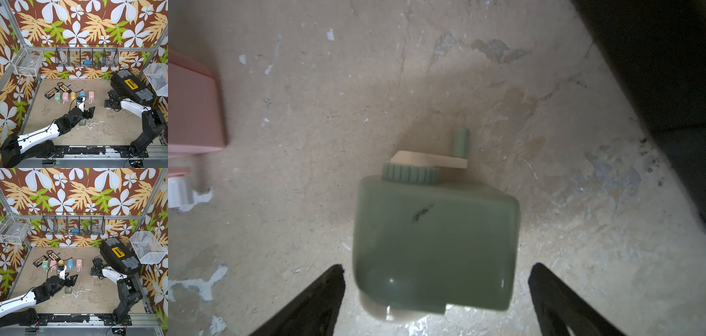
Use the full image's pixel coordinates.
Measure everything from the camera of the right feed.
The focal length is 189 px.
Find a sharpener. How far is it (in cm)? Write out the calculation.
Position in the image: (435, 232)
Edge pixels: (354, 229), (520, 216)
Size in pixels = √((520 - 354)² + (229 - 216)²) = 167 px
Actual size ≈ 8.0 cm
Depth = focal length · actual size / size in pixels = 189 · 8.0 / 167 = 9.1 cm
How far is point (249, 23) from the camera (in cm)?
14.5
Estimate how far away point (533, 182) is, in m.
0.14
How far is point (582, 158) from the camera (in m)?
0.14
